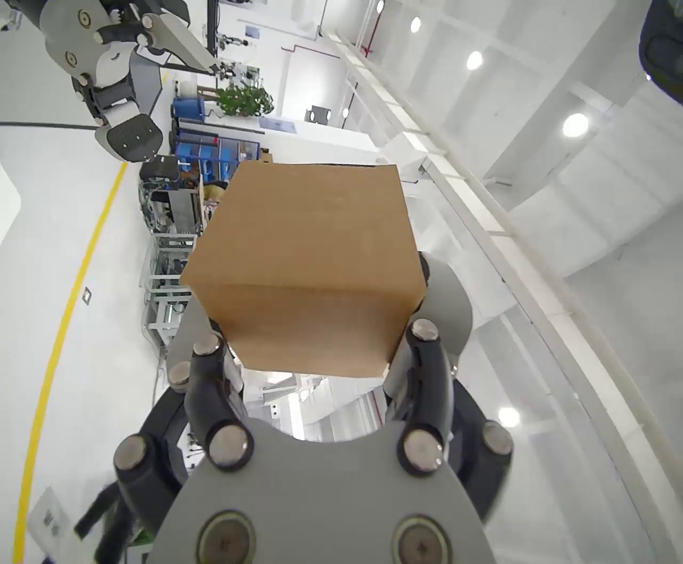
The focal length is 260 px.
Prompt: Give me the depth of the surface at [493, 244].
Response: approx. 314 centimeters

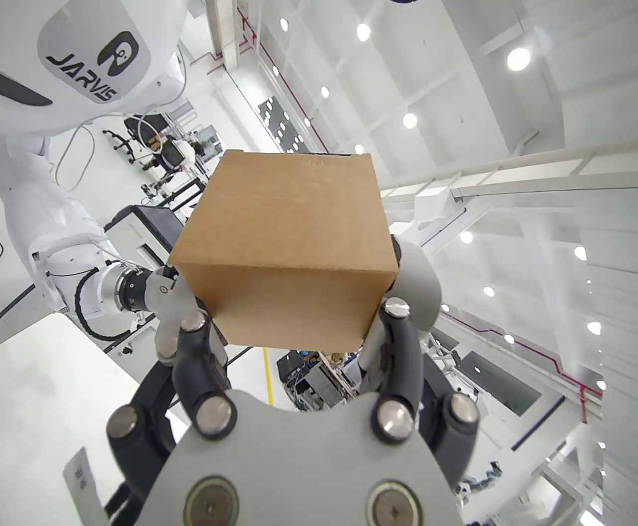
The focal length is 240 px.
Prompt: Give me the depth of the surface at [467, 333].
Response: approx. 522 centimeters

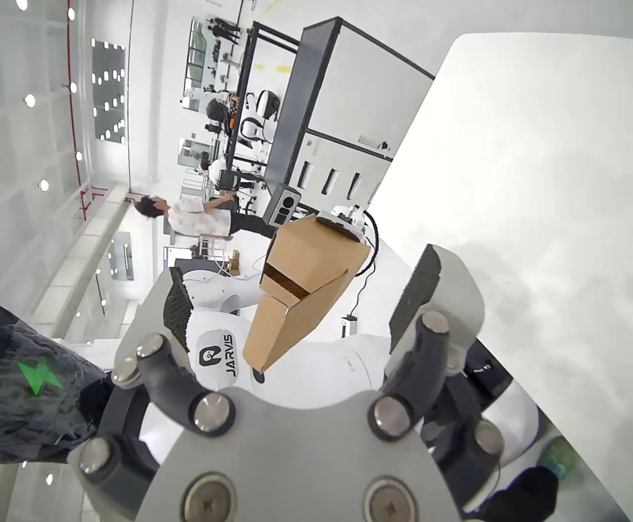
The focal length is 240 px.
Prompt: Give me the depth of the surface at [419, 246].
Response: approx. 67 centimeters

